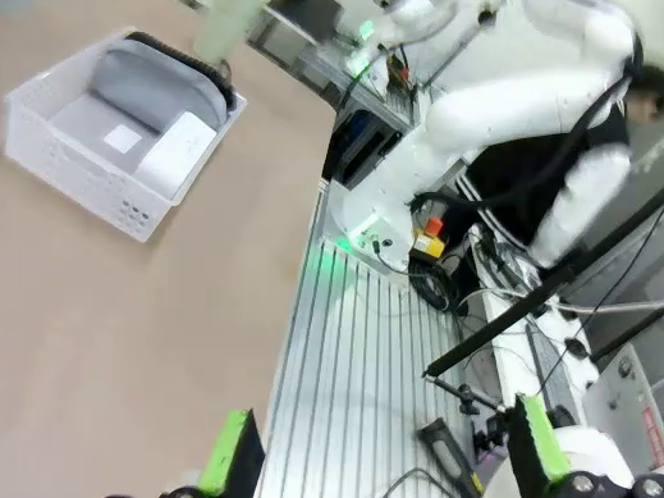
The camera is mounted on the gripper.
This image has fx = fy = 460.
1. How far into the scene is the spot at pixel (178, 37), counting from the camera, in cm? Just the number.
86.3
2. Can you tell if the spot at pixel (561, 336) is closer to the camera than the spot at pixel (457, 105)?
no
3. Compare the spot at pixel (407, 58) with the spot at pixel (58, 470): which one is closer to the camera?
spot at pixel (58, 470)
